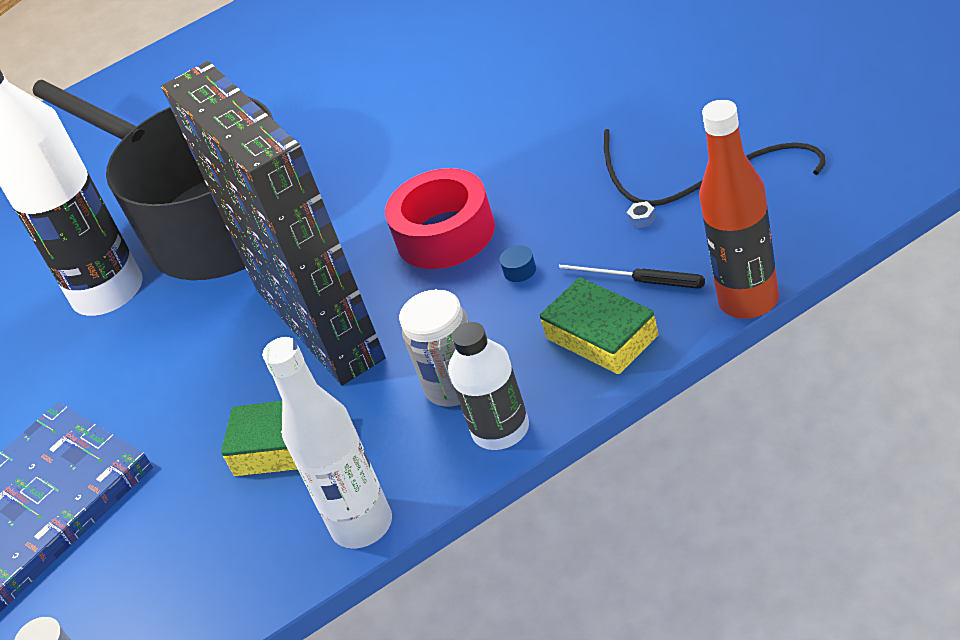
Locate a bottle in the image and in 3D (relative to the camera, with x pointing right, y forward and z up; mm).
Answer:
[736,219], at (234, 1345, 92)

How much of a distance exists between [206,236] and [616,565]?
106.2 centimetres

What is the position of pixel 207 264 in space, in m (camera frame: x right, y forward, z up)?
(-0.307, 1.659, 0.062)

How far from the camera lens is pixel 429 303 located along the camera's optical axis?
139.5 cm

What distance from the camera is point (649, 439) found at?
2.585m

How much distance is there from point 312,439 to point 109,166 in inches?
23.09

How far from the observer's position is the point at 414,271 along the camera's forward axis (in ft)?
5.251

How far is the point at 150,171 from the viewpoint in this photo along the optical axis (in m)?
1.756

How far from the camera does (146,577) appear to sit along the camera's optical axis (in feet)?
4.519

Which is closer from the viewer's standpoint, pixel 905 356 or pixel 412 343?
pixel 412 343

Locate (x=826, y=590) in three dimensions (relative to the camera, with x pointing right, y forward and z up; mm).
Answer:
(537, 2283, -419)

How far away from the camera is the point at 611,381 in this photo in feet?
4.644

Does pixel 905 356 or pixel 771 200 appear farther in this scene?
pixel 905 356

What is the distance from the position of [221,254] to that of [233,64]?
444 mm

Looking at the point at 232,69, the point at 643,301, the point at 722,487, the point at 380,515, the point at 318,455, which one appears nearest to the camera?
the point at 318,455

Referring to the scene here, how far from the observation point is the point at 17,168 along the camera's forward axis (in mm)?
1531

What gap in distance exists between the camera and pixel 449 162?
1.726 m

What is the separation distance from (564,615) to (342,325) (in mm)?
1056
